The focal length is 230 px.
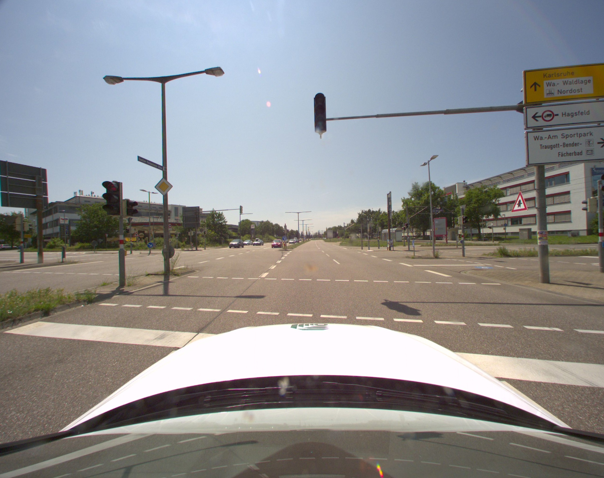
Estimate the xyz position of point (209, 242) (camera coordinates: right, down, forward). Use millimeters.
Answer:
(-22879, 1189, 53285)

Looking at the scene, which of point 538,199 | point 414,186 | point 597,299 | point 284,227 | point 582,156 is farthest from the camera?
point 414,186

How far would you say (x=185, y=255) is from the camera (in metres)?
22.8

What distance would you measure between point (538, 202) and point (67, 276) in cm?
6338

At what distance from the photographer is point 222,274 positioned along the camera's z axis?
997cm

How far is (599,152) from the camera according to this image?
6912mm

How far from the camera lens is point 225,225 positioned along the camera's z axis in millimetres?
61648

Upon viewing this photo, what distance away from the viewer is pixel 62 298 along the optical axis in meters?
5.29

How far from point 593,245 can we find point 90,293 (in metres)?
37.4

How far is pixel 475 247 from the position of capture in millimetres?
24593

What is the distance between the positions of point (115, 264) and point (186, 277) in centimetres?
960

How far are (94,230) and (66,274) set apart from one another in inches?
1826

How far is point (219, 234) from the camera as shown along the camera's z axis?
58.2 metres

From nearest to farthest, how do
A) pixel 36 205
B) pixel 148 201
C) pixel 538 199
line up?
pixel 36 205
pixel 148 201
pixel 538 199

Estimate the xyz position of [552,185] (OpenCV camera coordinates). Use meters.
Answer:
(43.24, -8.94, 39.62)

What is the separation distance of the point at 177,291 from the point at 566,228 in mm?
56828

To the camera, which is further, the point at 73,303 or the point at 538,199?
the point at 538,199

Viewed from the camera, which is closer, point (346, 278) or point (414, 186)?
point (346, 278)

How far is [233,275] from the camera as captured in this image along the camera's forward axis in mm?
9734

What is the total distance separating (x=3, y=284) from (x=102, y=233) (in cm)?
4376

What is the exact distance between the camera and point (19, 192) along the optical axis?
601 inches

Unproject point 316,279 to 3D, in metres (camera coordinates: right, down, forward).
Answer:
(0.38, 1.56, 8.64)

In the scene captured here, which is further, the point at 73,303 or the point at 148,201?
the point at 148,201
